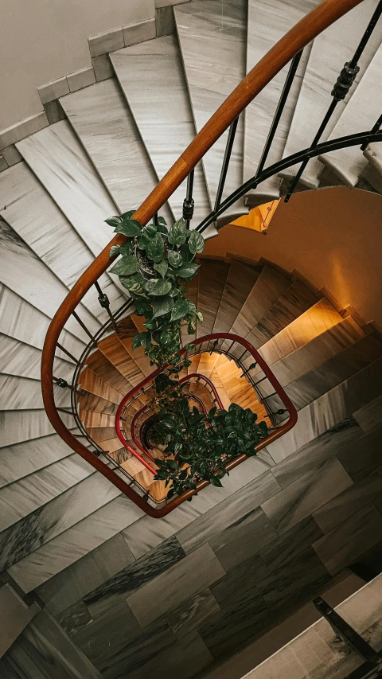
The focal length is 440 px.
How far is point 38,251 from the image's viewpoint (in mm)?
3551

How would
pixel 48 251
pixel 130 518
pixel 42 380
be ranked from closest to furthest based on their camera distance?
1. pixel 42 380
2. pixel 48 251
3. pixel 130 518

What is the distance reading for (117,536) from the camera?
4422mm

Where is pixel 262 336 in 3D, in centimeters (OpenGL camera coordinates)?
(92, 4, -577)

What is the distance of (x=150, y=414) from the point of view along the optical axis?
21.3ft

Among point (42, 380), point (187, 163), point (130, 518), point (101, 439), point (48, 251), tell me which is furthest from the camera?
point (101, 439)

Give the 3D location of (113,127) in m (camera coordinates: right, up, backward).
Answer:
(-0.61, 1.67, -3.50)

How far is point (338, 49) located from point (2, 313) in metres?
3.13

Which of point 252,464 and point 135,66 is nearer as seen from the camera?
point 135,66

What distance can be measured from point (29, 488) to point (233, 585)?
2165 mm

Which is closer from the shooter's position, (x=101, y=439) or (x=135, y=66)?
(x=135, y=66)

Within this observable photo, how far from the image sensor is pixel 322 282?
5738mm

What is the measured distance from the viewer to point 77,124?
3.51m

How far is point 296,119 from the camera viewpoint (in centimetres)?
299

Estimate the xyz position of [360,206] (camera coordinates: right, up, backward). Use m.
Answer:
(1.74, 1.37, -4.58)

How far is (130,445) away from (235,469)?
5.62 feet

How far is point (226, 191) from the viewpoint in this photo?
123 inches

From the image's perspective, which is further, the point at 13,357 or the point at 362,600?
the point at 13,357

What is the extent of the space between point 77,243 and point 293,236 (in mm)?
3080

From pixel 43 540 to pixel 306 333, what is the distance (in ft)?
12.2

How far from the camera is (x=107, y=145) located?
3.48m

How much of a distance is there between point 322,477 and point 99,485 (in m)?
2.24

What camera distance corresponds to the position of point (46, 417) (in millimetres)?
3945
